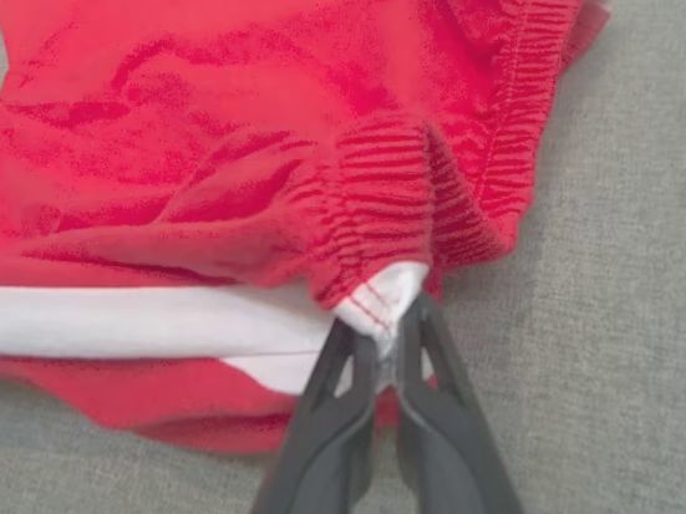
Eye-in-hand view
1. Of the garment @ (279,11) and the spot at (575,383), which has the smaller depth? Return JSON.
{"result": "spot at (575,383)"}
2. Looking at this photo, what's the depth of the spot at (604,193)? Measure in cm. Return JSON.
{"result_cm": 17.1}
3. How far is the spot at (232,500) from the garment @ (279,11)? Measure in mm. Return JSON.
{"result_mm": 175}
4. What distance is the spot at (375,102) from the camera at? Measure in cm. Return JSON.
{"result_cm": 19.9}
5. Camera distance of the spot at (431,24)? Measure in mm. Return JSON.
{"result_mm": 206}
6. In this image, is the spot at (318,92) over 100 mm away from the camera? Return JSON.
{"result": true}
